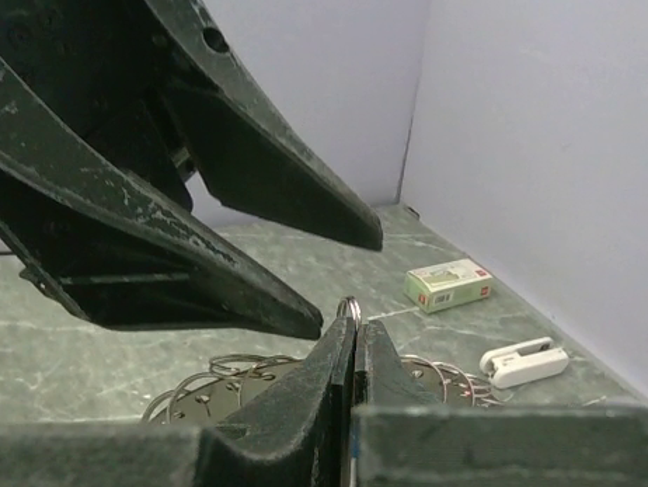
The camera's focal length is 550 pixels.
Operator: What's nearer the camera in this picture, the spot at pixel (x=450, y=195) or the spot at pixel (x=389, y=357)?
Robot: The spot at pixel (x=389, y=357)
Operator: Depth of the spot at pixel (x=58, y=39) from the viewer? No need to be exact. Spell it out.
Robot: Sixteen centimetres
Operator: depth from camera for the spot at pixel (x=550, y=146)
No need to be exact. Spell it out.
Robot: Seventy centimetres
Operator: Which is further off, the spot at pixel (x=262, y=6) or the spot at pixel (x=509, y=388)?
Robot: The spot at pixel (x=262, y=6)
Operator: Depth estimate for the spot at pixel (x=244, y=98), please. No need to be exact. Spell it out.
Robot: Eighteen centimetres
